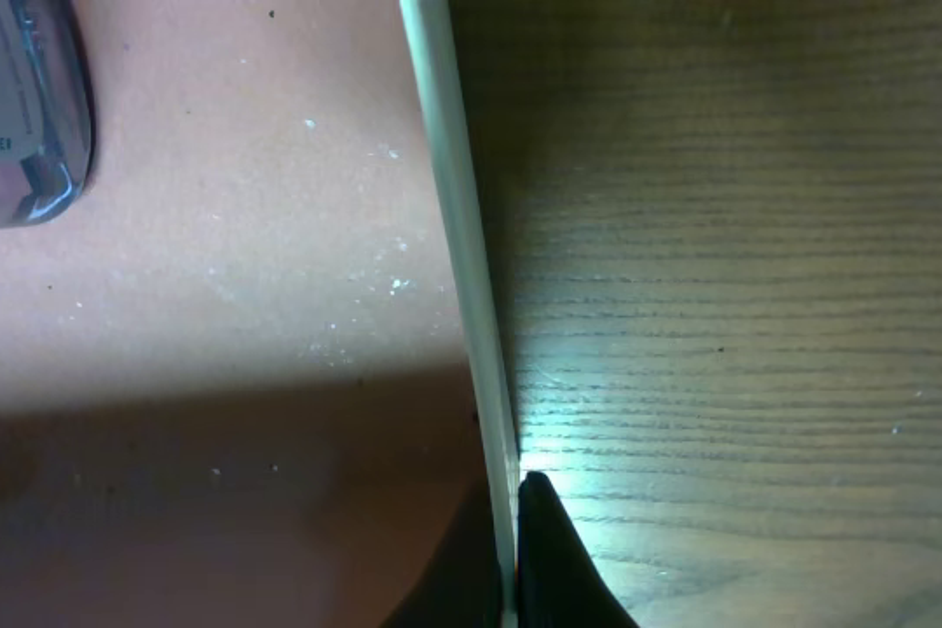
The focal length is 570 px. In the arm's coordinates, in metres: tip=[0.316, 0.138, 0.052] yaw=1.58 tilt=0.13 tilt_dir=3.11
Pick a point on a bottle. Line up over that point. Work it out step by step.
Bottle: pixel (23, 119)
Spot straight below the gripper: (509, 370)
Offset right in the image ≈ -0.109 m
Offset up in the image ≈ 0.065 m
Image right, in the arm's axes = (cos(yaw), sin(yaw)) = (cos(1.58), sin(1.58)) = (-0.009, 1.000)
Image up, in the arm's axes = (-sin(yaw), cos(yaw)) = (-1.000, -0.009)
Move = offset right × image right + offset up × image up = -0.109 × (-0.009, 1.000) + 0.065 × (-1.000, -0.009) = (-0.064, -0.110) m
Target = tip + move = (0.316, 0.138) + (-0.064, -0.110) = (0.252, 0.028) m
Length of the move = √((-0.064)² + (-0.110)²) = 0.127 m
Lined up before moving (within 0.02 m)? 0.127 ≥ 0.02, so no
